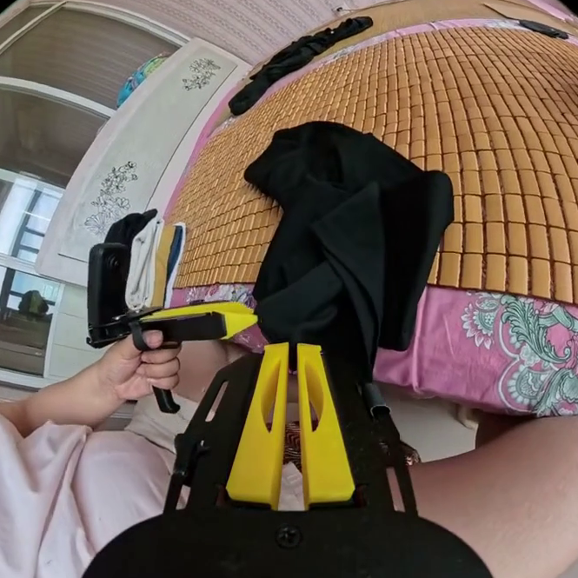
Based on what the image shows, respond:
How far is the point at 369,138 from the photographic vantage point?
1.064 feet

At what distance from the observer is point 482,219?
7.86 inches

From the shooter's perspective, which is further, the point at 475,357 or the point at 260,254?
the point at 260,254

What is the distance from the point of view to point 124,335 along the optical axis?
0.21 m

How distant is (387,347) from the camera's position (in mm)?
225

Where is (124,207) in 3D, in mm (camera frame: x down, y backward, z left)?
(-418, -977, 756)

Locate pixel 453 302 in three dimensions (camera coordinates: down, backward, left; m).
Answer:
(0.005, -0.199, -0.154)

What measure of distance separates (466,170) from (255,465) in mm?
334

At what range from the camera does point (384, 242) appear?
247 mm

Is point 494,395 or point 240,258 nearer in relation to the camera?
point 494,395

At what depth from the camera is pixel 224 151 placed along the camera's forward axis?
823 millimetres

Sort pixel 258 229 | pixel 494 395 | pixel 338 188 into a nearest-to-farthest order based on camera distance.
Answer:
1. pixel 494 395
2. pixel 338 188
3. pixel 258 229

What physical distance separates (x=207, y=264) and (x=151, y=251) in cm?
22.2

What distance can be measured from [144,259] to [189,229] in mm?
186

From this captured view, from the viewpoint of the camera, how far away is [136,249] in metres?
0.60

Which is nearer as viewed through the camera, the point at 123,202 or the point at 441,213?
the point at 441,213

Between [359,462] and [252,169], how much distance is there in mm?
559

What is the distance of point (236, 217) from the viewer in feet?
1.74

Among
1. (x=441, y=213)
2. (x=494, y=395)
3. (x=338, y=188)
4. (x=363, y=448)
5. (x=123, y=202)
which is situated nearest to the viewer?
(x=363, y=448)

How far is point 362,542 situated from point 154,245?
0.74 meters

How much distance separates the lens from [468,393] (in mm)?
172

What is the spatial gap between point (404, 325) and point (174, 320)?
0.680 ft

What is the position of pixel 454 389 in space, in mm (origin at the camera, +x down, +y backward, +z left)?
(87, -183, -158)
